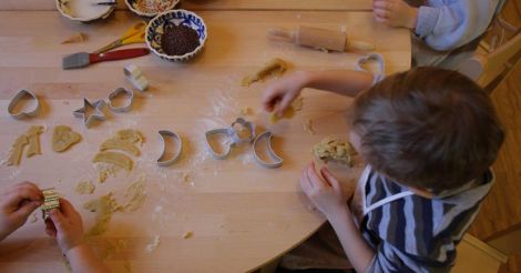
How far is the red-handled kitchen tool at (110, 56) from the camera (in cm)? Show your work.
Edges: (61, 63), (148, 48)
True size across the line of sight ≈ 20.1 cm
Apparent size = √((148 - 61)² + (63 - 48)²) = 88 px
Focal length ≈ 430 px
Distance = focal length × true size / apparent size = 430 × 20.1 / 88 = 98.2 cm
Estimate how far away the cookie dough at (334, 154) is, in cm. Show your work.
Edges: (313, 147), (356, 155)
True size across the line of sight ≈ 8.7 cm
Apparent size = √((356 - 313)² + (155 - 147)²) = 44 px
Distance = focal length × true size / apparent size = 430 × 8.7 / 44 = 85.0 cm
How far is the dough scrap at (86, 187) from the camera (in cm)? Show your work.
Edges: (76, 186), (95, 186)
True size across the line of sight ≈ 3.7 cm
Apparent size = 95 - 76 = 19 px
Distance = focal length × true size / apparent size = 430 × 3.7 / 19 = 83.7 cm
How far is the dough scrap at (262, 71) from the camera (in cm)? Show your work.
Edges: (240, 81), (288, 64)
True size across the line of sight ≈ 11.4 cm
Apparent size = √((288 - 240)² + (81 - 64)²) = 51 px
Distance = focal length × true size / apparent size = 430 × 11.4 / 51 = 96.1 cm
